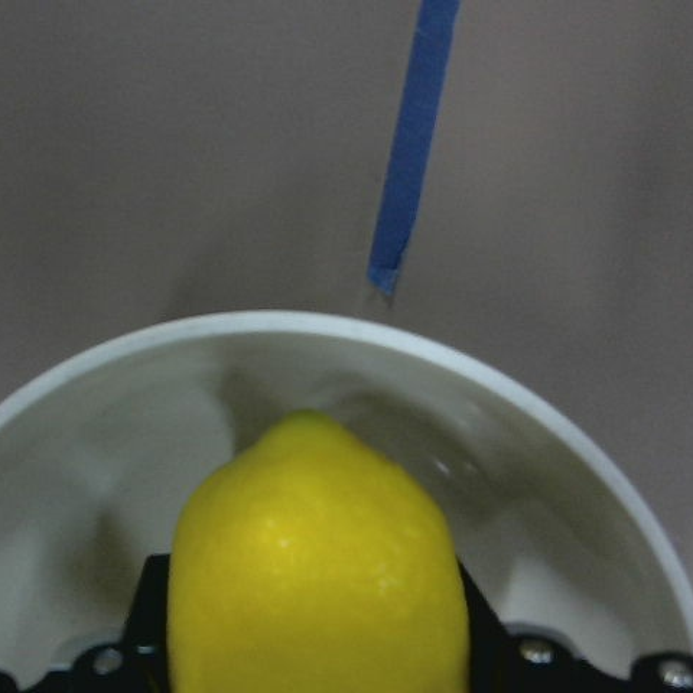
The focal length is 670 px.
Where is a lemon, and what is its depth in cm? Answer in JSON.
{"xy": [315, 581], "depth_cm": 12.7}
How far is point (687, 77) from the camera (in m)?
0.170
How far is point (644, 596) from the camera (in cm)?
12.3
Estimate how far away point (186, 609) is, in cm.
13.2
